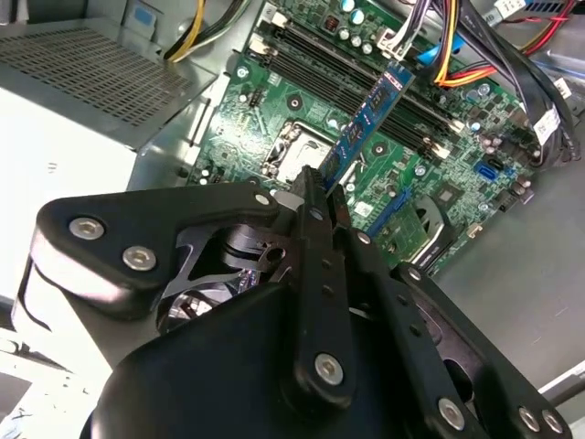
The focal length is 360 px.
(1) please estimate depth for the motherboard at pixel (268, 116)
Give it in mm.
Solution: About 273 mm
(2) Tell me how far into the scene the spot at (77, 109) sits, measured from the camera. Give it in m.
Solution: About 0.143 m
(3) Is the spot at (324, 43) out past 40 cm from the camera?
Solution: No
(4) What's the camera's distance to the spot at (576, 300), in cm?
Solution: About 21.9 cm
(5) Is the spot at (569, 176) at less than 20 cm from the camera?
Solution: No
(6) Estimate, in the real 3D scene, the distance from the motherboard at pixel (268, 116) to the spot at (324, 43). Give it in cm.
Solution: About 6.7 cm
